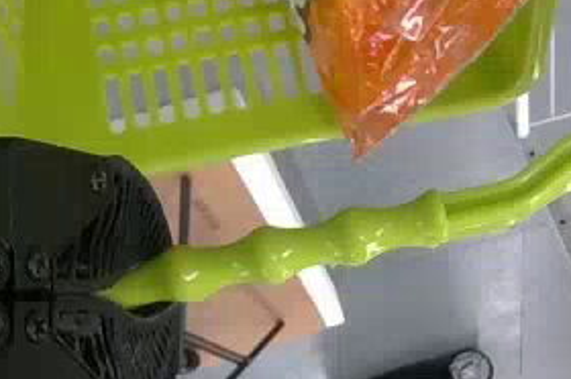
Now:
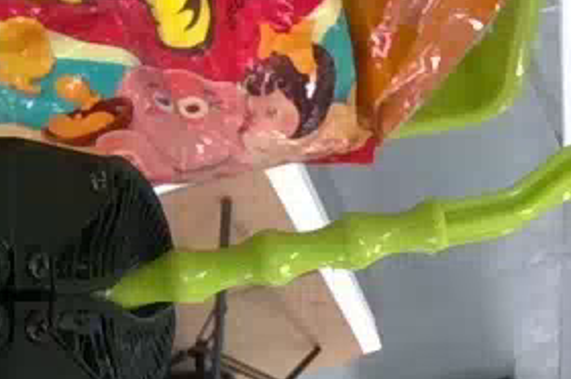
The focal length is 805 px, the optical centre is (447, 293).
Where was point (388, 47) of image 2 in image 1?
moved
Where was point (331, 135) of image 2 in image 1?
moved
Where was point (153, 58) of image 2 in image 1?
moved
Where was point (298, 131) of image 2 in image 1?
moved
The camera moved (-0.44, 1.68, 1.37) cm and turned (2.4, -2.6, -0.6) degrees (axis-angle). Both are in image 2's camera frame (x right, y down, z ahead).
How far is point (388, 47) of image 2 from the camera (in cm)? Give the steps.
Same point in image 1: it moved, so can't triangulate
Depth by eye ≈ 28.3 cm
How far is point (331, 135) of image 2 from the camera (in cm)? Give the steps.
Same point in image 1: it moved, so can't triangulate
Depth by eye ≈ 29.6 cm
